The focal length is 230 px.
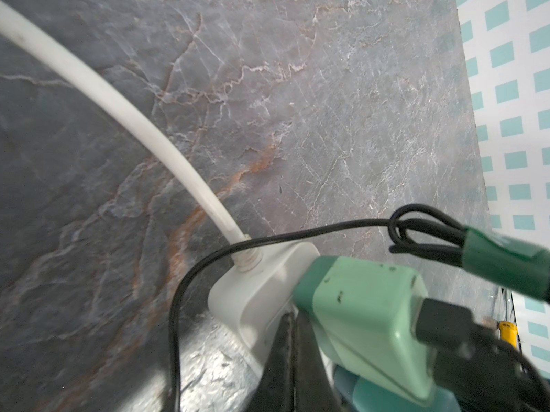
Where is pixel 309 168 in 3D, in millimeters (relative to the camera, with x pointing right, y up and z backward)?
(24, 23, -149)

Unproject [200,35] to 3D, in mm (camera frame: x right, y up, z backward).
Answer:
(-35, 77, -111)

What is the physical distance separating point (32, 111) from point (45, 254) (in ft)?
0.144

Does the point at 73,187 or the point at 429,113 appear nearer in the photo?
the point at 73,187

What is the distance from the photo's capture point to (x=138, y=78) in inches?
3.81

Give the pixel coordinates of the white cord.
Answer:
(120,103)

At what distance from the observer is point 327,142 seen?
15.9 centimetres

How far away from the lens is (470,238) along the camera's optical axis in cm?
7.3

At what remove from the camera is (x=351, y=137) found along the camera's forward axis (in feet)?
0.573

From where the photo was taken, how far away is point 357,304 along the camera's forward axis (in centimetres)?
7.4

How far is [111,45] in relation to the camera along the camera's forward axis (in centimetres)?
9.2

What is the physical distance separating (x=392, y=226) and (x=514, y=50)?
1.631ft

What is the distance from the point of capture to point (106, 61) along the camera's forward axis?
0.299 ft

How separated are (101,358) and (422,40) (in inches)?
14.90

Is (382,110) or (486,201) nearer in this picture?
(382,110)

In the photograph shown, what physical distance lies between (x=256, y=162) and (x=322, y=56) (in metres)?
0.094

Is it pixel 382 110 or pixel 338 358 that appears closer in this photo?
pixel 338 358

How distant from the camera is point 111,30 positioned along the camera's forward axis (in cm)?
9.2
